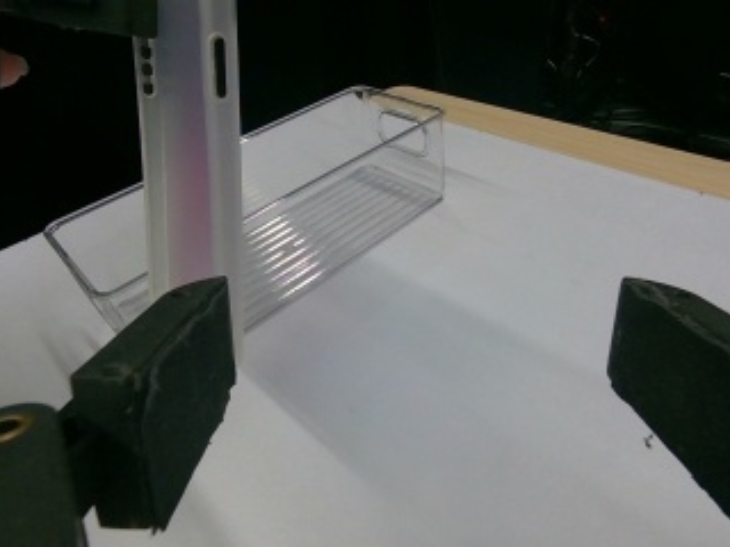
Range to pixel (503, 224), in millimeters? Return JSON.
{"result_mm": 362}

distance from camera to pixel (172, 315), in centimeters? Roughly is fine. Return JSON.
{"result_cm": 8}

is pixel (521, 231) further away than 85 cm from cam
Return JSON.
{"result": false}

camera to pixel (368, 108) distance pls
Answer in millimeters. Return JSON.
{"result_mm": 415}

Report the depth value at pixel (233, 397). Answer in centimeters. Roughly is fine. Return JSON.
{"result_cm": 27}

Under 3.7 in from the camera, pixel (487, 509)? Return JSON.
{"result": false}

